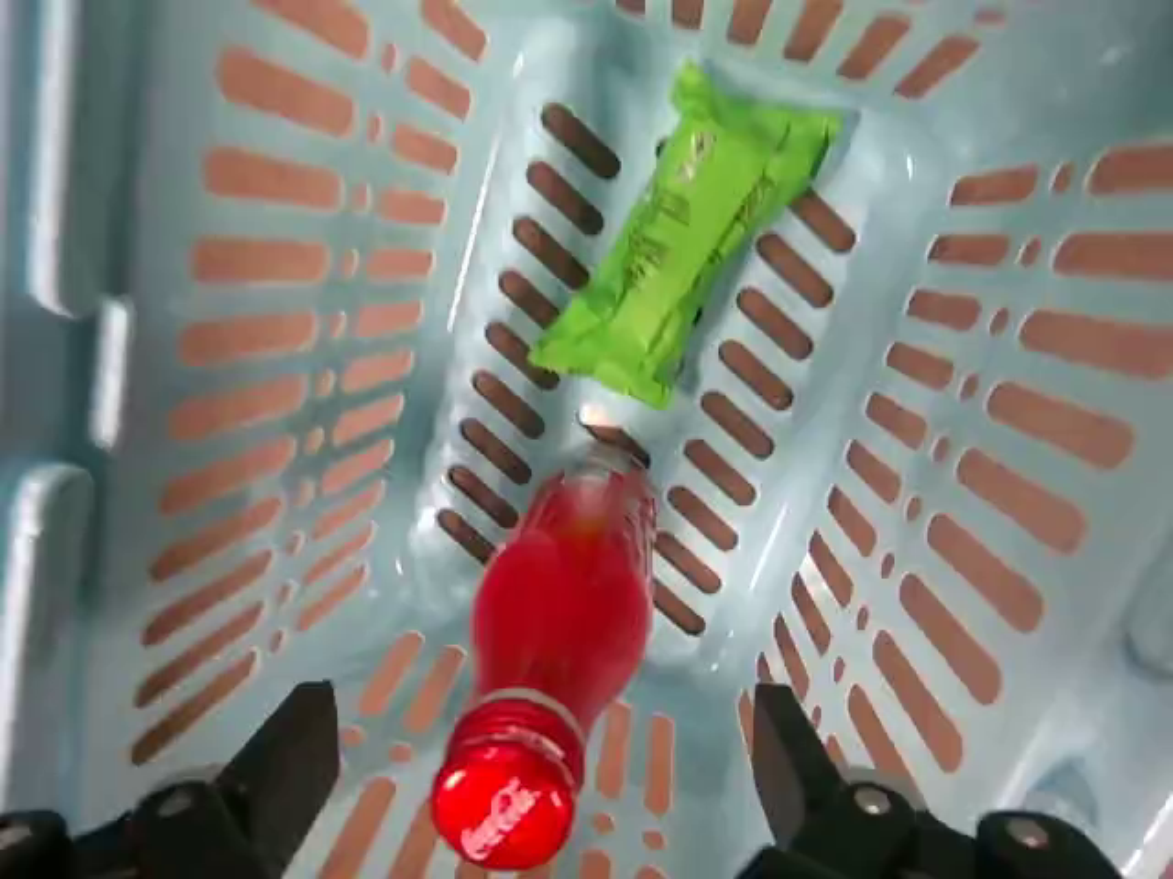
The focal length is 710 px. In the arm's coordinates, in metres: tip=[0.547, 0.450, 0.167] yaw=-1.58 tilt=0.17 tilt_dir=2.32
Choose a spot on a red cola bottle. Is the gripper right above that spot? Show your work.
Red cola bottle: pixel (548, 641)
Where the gripper would land: (550, 690)
Gap right in the image ~ -0.004 m
Gap up in the image ~ 0.002 m
Image right, in the arm's axes = (cos(yaw), sin(yaw)) = (cos(-1.58), sin(-1.58)) = (-0.009, -1.000)
Image up, in the arm's axes = (-sin(yaw), cos(yaw)) = (1.000, -0.009)
Move = gap right * image right + gap up * image up = -0.004 * (-0.009, -1.000) + 0.002 * (1.000, -0.009) = (0.002, 0.004) m
Goal = tip + move = (0.547, 0.450) + (0.002, 0.004) = (0.549, 0.454) m
Length of the move = sqrt(0.002**2 + 0.004**2) = 0.004 m
Lined up (within 0.02 m)? 0.004 < 0.02, so yes
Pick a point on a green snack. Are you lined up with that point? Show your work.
Green snack: pixel (682, 229)
Where the gripper would land: (550, 690)
Gap right in the image ~ 0.026 m
Gap up in the image ~ 0.104 m
Image right, in the arm's axes = (cos(yaw), sin(yaw)) = (cos(-1.58), sin(-1.58)) = (-0.009, -1.000)
Image up, in the arm's axes = (-sin(yaw), cos(yaw)) = (1.000, -0.009)
Move = gap right * image right + gap up * image up = 0.026 * (-0.009, -1.000) + 0.104 * (1.000, -0.009) = (0.104, -0.027) m
Goal = tip + move = (0.547, 0.450) + (0.104, -0.027) = (0.651, 0.423) m
Length of the move = sqrt(0.104**2 + (-0.027)**2) = 0.107 m
Lined up (within 0.02 m)? 0.107 >= 0.02, so no
